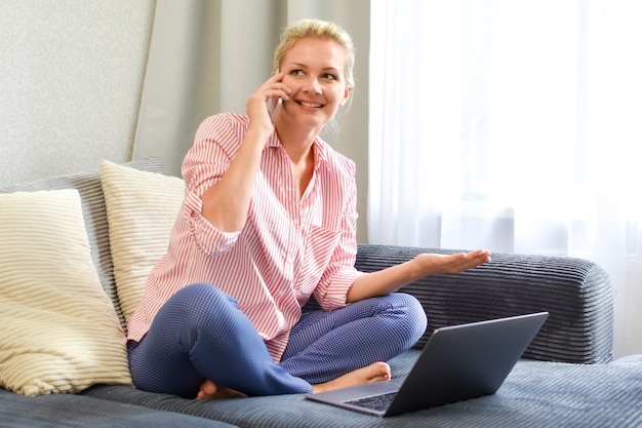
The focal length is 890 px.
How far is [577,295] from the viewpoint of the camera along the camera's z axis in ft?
6.31

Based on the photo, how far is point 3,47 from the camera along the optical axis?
7.34ft

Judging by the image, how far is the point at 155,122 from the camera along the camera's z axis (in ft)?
9.09

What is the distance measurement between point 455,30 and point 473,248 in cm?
62

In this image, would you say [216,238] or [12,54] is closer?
[216,238]

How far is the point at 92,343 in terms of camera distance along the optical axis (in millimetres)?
1781

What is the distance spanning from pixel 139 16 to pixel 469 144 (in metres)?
1.09

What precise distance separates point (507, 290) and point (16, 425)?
43.6 inches

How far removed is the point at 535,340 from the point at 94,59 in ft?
4.77

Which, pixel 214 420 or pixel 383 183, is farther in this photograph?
pixel 383 183

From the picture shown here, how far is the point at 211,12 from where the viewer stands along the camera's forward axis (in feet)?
9.53

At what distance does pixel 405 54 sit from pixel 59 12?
3.19 ft

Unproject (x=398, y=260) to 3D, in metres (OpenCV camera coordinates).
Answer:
(0.19, 0.11, 2.17)

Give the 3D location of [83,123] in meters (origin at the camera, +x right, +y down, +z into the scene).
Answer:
(-0.68, -0.26, 2.53)

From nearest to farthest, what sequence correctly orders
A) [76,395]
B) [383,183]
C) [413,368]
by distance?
[413,368] → [76,395] → [383,183]

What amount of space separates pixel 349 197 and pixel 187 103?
3.09 ft

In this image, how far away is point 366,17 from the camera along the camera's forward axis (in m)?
2.64

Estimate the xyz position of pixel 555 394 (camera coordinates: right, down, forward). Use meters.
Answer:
(0.42, 0.32, 1.59)

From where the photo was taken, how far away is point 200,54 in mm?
2920

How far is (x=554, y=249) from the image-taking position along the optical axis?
239 cm

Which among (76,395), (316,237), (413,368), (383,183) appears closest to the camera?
(413,368)

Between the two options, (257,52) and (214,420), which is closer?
(214,420)

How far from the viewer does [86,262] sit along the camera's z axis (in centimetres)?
198
